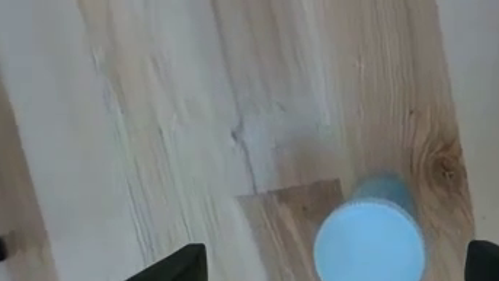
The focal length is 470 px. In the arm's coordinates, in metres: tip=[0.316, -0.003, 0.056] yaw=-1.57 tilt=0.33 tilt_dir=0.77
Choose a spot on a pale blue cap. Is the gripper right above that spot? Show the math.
Pale blue cap: at (368, 254)
Where the gripper would land: (338, 261)
Gap right in the picture ≈ 0.007 m
Gap up in the picture ≈ 0.003 m
Picture right, in the arm's axes = (cos(yaw), sin(yaw)) = (cos(-1.57), sin(-1.57)) = (0.001, -1.000)
Picture up, in the arm's axes = (-sin(yaw), cos(yaw)) = (1.000, 0.001)
Move = gap right × picture right + gap up × picture up = 0.007 × (0.001, -1.000) + 0.003 × (1.000, 0.001) = (0.003, -0.007) m
Target = tip + move = (0.316, -0.003) + (0.003, -0.007) = (0.319, -0.010) m
Length of the move = √(0.003² + (-0.007)²) = 0.008 m
Lined up (within 0.02 m)? 0.008 < 0.02, so yes
